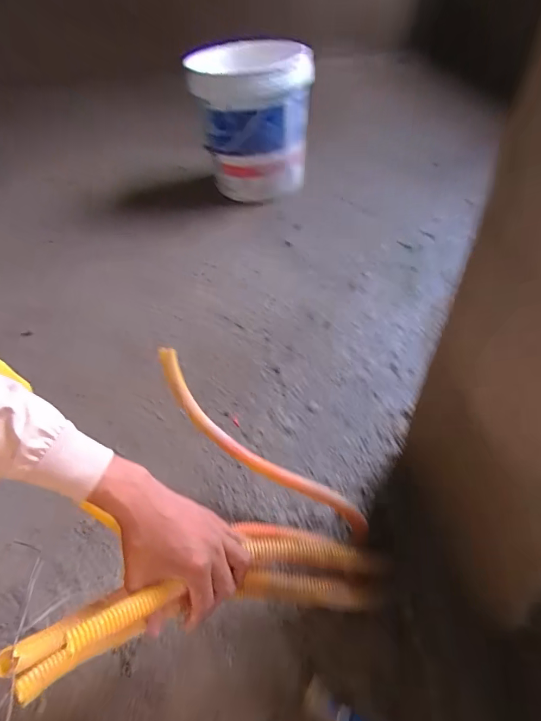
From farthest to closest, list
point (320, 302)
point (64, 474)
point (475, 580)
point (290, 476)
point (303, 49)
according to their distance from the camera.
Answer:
point (303, 49)
point (320, 302)
point (290, 476)
point (475, 580)
point (64, 474)

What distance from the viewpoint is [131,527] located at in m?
0.376

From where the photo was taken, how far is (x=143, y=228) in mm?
1324

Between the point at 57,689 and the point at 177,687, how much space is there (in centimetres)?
14.1

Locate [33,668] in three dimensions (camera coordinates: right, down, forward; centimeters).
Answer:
(-19.5, 25.3, 34.1)

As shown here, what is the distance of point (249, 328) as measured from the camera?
0.843 meters

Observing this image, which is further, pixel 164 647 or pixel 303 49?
pixel 303 49

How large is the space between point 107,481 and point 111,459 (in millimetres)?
28

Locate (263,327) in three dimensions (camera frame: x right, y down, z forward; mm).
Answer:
(-15, -66, 836)

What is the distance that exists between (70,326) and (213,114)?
2.207ft

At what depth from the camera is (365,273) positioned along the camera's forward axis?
913 millimetres

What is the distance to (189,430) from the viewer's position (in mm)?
694

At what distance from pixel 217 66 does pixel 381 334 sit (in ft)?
2.636

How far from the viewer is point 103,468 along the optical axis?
1.239 feet

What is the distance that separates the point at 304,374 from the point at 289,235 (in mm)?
446

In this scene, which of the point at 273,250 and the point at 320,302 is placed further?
the point at 273,250

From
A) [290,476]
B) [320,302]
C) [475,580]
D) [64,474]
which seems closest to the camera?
[64,474]

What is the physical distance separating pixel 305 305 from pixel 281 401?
0.785 ft

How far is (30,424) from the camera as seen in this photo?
355 mm

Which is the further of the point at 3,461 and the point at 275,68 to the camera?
the point at 275,68

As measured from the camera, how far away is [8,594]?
1.754 ft

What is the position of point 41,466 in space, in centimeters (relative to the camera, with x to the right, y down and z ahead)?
(-19.7, 9.1, 35.7)

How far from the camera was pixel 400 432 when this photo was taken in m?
0.652
